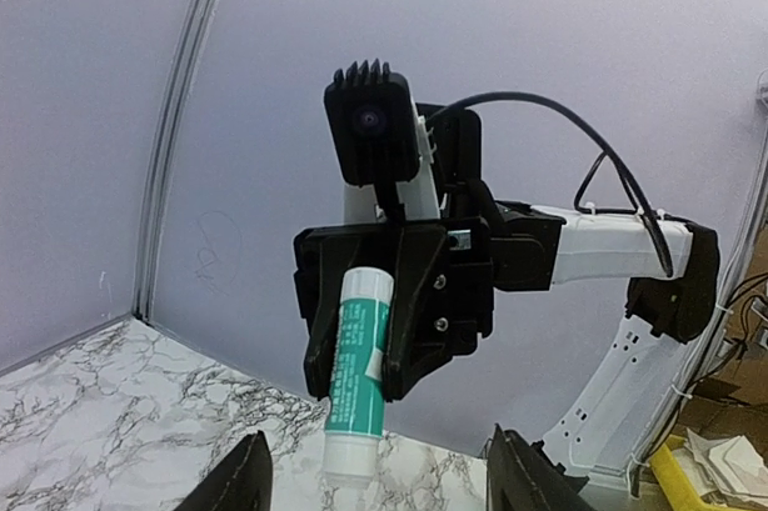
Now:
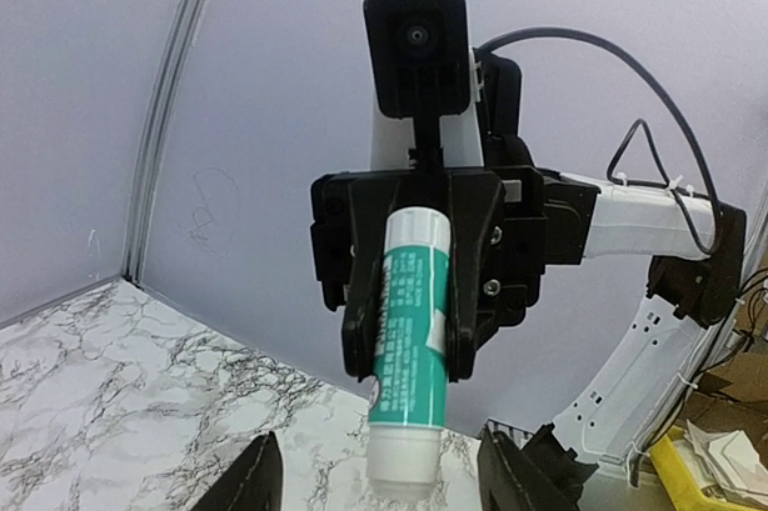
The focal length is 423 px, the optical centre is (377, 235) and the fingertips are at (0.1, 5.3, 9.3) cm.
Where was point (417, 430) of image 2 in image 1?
[359, 437]
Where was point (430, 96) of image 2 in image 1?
[383, 168]
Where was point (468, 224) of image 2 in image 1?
[409, 276]
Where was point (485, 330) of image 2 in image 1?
[433, 360]
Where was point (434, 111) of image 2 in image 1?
[389, 179]
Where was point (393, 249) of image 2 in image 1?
[345, 300]
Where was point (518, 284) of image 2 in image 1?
[468, 319]
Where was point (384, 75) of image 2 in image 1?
[344, 152]
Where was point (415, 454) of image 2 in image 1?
[357, 454]
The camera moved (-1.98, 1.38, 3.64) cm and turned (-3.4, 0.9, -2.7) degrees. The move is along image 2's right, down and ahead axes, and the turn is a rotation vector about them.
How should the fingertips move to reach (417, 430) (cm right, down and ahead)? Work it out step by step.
In image 1: (359, 437)
Lens distortion: too large to triangulate
Estimated depth ≈ 9.1 cm
Right of the camera ≈ 0.9 cm
Down from the camera ≈ 4.5 cm
From the fingertips = (right, down, depth) − fingertips = (0.9, 4.5, 9.1) − (0.1, 5.3, 9.3) = (0.8, -0.8, -0.2) cm
Between the fingers? yes
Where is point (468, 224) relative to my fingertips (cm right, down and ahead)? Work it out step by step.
In image 1: (409, 276)
Lens distortion: small
Corrected for the turn = (409, 276) rotated by (3.4, -0.9, 2.7) degrees = (401, 252)
Parallax in x = 401 − 468 = -67 px
Pixels from centre = 401 − 377 = 24 px
Depth = (focal length × move right − pixels from centre × move ahead) ÷ parallax = (423 × (-1.98) − 24 × 3.64) ÷ (-67) = (-837.54 − 87.36) ÷ (-67) = -924.9 ÷ (-67) = 13.8 cm
Right of the camera = (x − centre x) × depth ÷ focal length = (468 − 377) × 13.8 ÷ 423 = 3.0 cm
Down from the camera = (y − centre y) × depth ÷ focal length = (224 − 235) × 13.8 ÷ 423 = -0.4 cm
From the fingertips = (right, down, depth) − fingertips = (3.0, -0.4, 13.8) − (0.1, 5.3, 9.3) = (2.9, -5.7, 4.5) cm
Between the fingers? no
